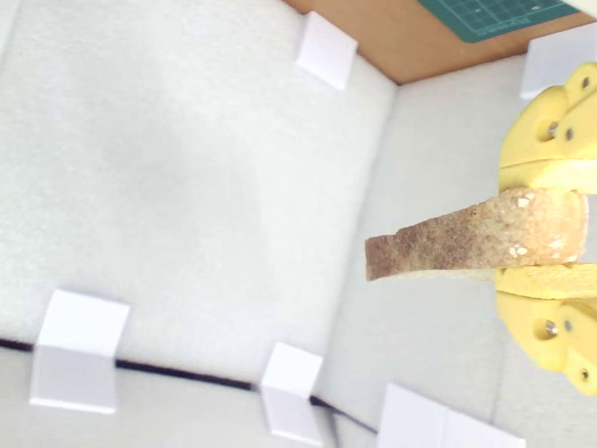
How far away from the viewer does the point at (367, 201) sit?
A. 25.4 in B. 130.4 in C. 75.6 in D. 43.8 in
A
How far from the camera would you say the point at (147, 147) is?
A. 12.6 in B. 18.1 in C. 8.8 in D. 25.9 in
B
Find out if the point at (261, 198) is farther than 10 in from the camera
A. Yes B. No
A
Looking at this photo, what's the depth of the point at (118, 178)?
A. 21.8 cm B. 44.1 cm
B
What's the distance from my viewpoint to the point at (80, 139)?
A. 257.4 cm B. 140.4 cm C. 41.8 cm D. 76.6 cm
C
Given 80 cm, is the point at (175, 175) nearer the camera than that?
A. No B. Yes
B
